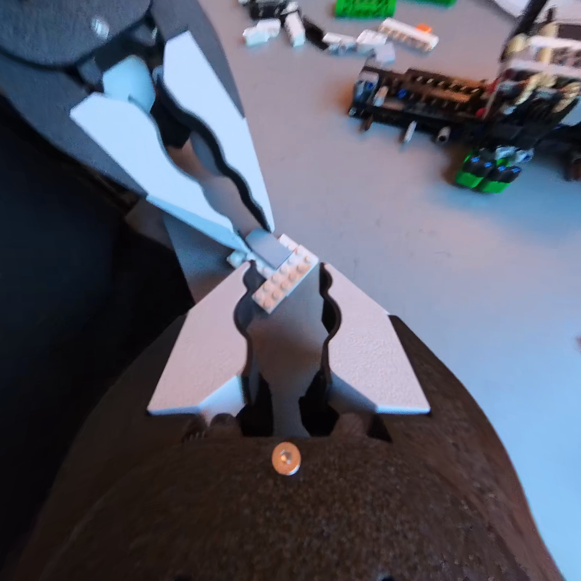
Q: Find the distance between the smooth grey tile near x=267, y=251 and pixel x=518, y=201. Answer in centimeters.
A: 17.6 centimeters or so.
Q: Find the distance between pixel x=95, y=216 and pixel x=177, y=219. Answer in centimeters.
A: 7.9 centimeters or so.
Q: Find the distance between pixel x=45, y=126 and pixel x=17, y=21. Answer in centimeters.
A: 3.3 centimeters or so.
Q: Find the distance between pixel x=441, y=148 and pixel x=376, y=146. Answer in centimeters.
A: 4.8 centimeters or so.
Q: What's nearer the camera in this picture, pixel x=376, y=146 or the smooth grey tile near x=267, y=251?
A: The smooth grey tile near x=267, y=251 is nearer the lens.
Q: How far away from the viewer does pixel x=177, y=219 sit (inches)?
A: 7.4 inches or so.
